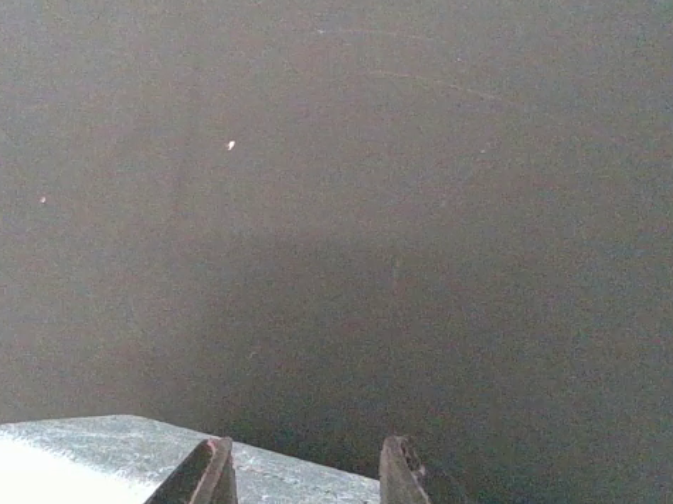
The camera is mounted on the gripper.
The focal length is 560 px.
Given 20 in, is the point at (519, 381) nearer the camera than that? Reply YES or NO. YES
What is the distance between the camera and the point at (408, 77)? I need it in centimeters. 20.6 cm or so.
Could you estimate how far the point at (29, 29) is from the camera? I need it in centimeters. The point at (29, 29) sits about 25.6 cm away.
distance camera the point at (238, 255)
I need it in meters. 0.200 m from the camera.
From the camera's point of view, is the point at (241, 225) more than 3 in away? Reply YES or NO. YES
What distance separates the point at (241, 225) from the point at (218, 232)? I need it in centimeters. I'd say 0.9 cm.
